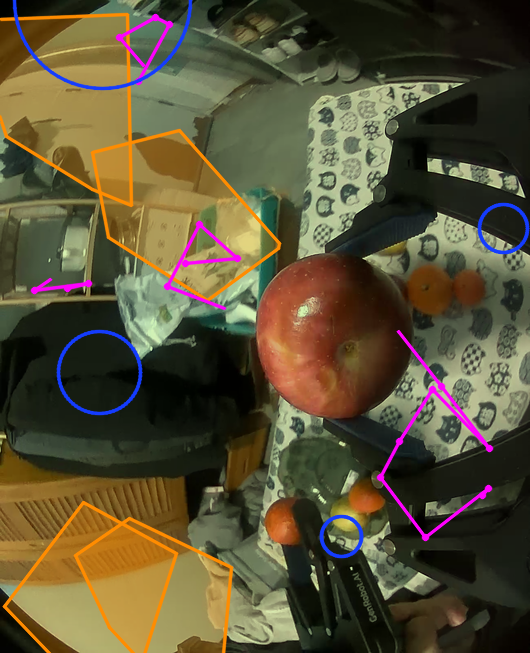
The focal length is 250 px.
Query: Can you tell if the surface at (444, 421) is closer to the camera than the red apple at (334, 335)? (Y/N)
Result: N
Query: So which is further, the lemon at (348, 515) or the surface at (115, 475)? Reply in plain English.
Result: Looks like the surface at (115, 475).
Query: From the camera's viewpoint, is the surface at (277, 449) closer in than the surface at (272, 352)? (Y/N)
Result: N
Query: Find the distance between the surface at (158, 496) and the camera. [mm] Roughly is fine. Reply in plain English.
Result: 741 mm from the camera.
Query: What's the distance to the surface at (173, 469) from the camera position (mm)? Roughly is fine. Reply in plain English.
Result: The camera is 662 mm from the surface at (173, 469).
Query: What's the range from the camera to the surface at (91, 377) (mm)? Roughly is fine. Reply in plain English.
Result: Roughly 507 mm from the viewpoint.
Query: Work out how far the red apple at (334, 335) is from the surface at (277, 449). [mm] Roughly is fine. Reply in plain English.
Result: 486 mm
